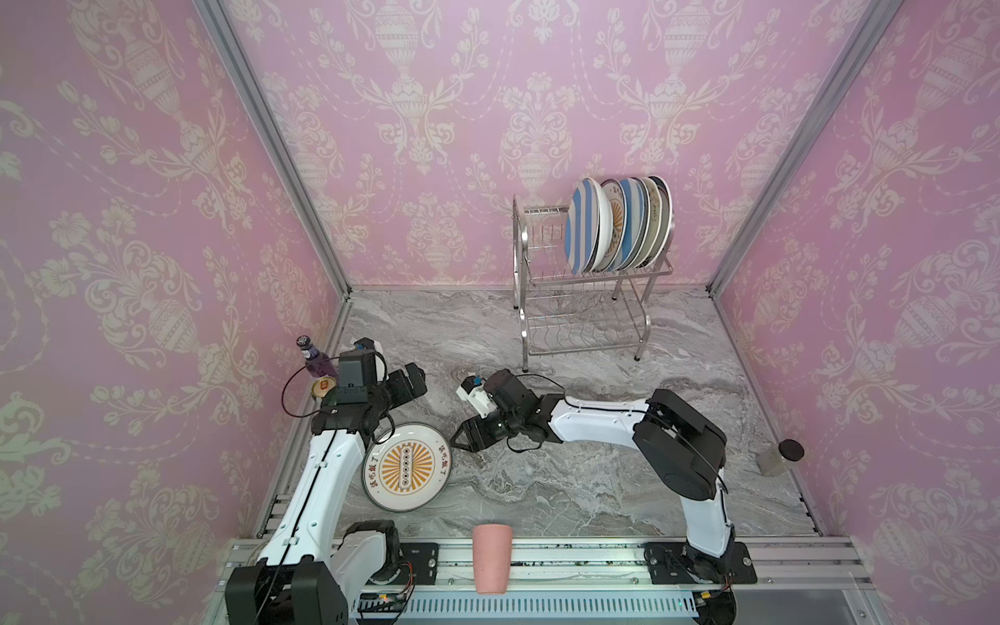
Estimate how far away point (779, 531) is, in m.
0.791
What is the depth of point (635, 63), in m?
0.784
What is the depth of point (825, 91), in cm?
80.6
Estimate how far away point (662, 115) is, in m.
0.864
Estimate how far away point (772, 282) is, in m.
1.014
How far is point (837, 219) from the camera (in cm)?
81.8
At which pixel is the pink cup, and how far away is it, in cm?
(492, 542), 72.7 cm
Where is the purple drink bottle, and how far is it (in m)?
(318, 363), 0.895 m
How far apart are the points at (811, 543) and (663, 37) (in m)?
1.053
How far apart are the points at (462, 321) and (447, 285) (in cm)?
17.8
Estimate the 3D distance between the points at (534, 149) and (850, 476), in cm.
97.2
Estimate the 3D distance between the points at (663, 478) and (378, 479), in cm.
61.0
